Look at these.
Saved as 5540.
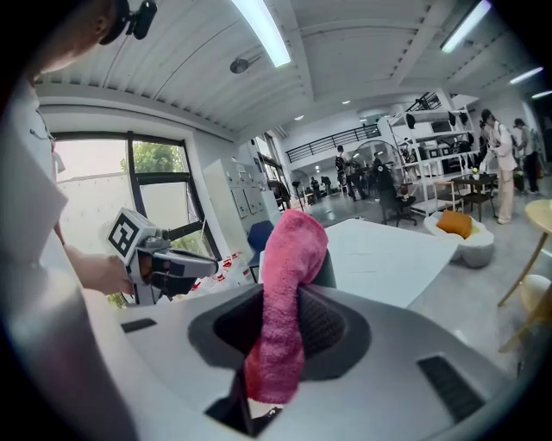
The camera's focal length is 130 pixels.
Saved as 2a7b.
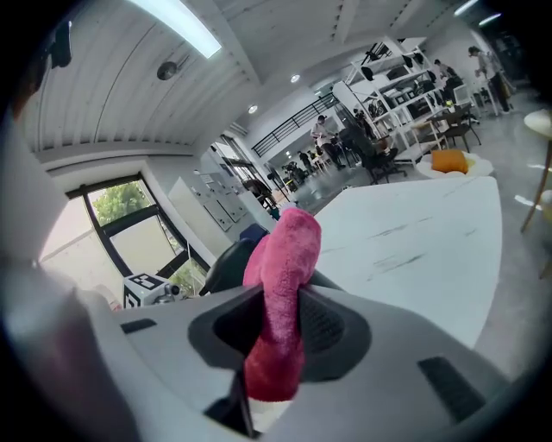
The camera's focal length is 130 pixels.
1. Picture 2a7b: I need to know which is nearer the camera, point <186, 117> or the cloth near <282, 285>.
The cloth near <282, 285>
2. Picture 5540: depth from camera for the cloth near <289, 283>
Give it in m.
0.08 m
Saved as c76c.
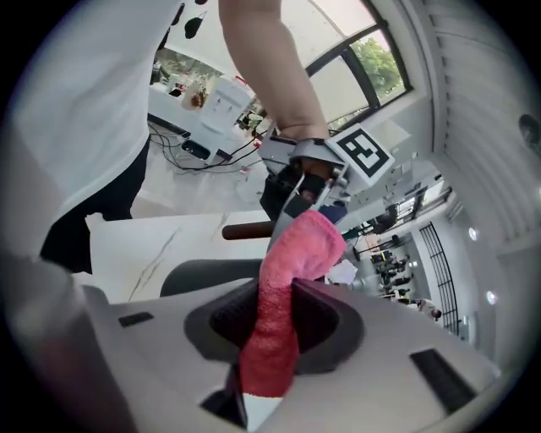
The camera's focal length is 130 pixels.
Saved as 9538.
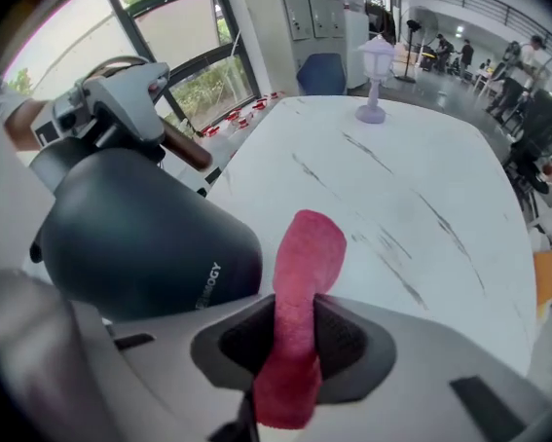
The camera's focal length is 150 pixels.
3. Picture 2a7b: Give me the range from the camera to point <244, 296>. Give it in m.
0.07 m
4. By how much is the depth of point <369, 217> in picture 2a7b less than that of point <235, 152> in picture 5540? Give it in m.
2.40 m
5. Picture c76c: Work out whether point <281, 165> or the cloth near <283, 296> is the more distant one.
Point <281, 165>
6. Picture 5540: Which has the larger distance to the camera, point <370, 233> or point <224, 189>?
Point <224, 189>
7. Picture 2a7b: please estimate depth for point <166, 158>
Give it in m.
1.70 m
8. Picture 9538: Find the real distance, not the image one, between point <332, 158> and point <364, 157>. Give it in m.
0.06 m
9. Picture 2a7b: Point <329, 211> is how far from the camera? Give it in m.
0.64 m
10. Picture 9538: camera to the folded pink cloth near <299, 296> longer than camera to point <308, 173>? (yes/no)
No
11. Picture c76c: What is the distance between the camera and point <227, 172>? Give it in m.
1.46 m
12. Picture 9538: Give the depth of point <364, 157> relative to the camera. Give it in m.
0.23 m
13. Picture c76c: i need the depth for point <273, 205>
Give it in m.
0.17 m
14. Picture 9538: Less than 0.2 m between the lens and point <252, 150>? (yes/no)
No
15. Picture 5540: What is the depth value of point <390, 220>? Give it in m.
2.03 m
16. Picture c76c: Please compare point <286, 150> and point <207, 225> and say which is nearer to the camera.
Point <286, 150>
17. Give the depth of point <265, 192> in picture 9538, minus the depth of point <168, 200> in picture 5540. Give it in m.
-1.36 m
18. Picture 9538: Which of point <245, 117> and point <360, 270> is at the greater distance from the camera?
Point <245, 117>
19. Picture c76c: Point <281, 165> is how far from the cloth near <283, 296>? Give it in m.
0.14 m
